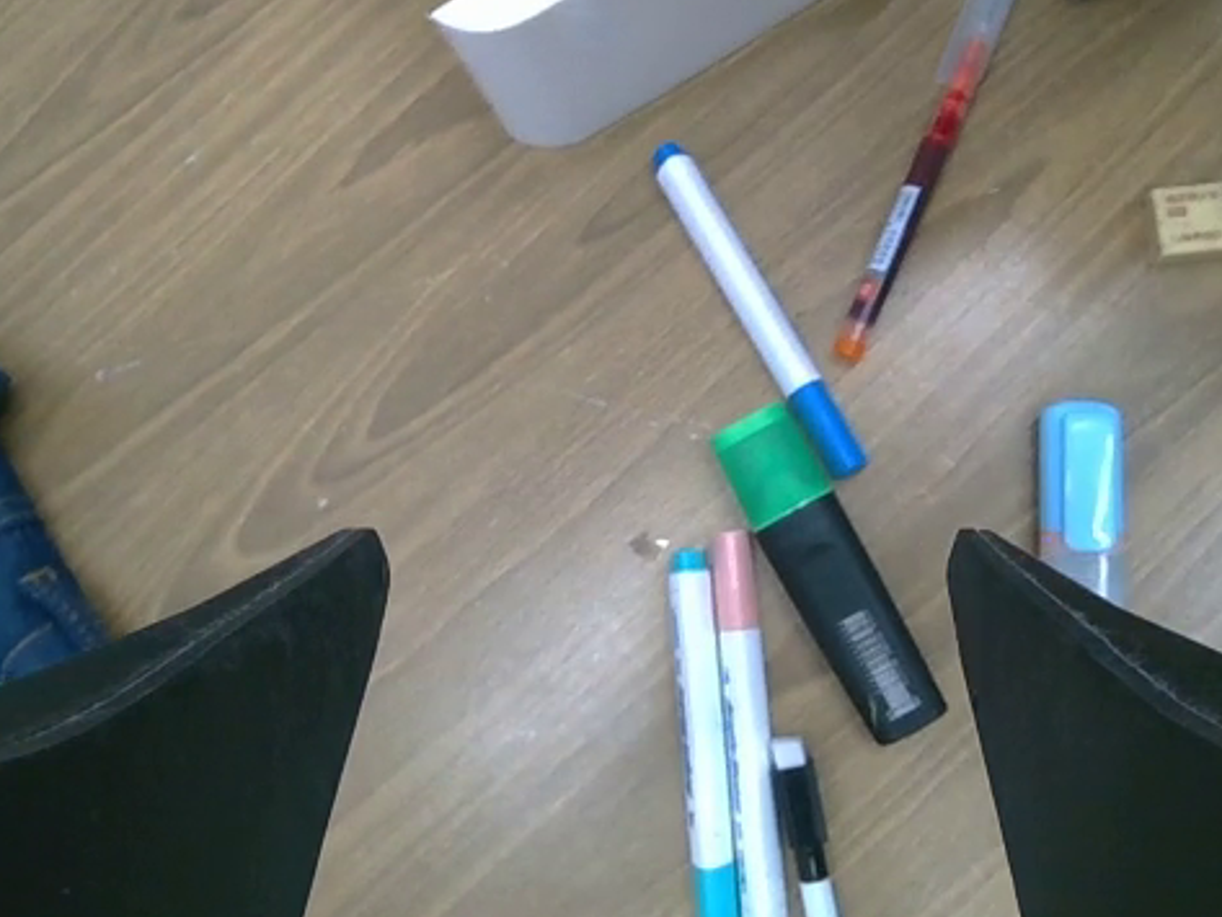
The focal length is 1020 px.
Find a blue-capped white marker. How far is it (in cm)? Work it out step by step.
Location: (1081, 432)
Edges: (1039, 502), (1122, 502)
Apparent size = 1122 − 1039 = 83 px
Physical size ≈ 2.3 cm
Depth = focal length × physical size ÷ apparent size = 1020 × 2.3 ÷ 83 = 28.3 cm
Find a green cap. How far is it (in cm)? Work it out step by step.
Location: (771, 466)
Edges: (747, 418), (793, 511)
Apparent size = √((793 − 747)² + (511 − 418)²) = 104 px
Physical size ≈ 3.1 cm
Depth = focal length × physical size ÷ apparent size = 1020 × 3.1 ÷ 104 = 30.4 cm
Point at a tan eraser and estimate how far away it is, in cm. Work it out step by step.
Location: (1220, 218)
Edges: (1207, 183), (1214, 255)
Apparent size = √((1214 − 1207)² + (255 − 183)²) = 72 px
Physical size ≈ 2.3 cm
Depth = focal length × physical size ÷ apparent size = 1020 × 2.3 ÷ 72 = 32.6 cm
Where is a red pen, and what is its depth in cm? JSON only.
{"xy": [972, 45], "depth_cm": 32.8}
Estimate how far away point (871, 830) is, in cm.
30.1
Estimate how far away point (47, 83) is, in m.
0.367
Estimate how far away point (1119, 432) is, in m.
0.298
